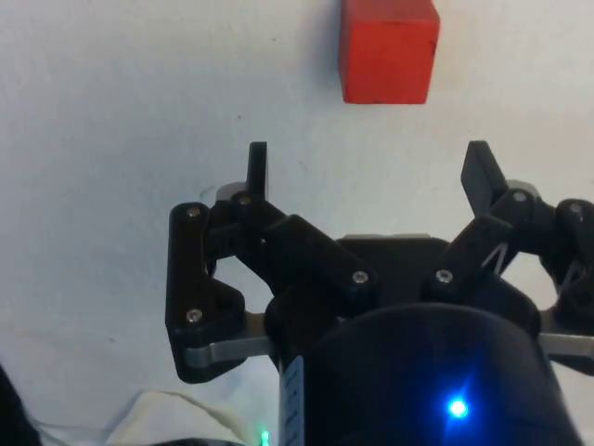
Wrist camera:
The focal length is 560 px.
Estimate depth: the point at (196, 95). 38.2 cm or so.
The point at (446, 182) is how far from the camera? The depth is 43.2 cm.
Give the depth of the point at (229, 414) relative to the camera. I'd say 64.6 cm.
closer one? the point at (77, 71) / the point at (349, 64) It looks like the point at (349, 64) is nearer.
If I'm looking through this camera, how far away is the point at (24, 400)? 63.1 cm or so.
Guess how far the point at (304, 66) is from the lens. Its depth is about 36.9 cm.
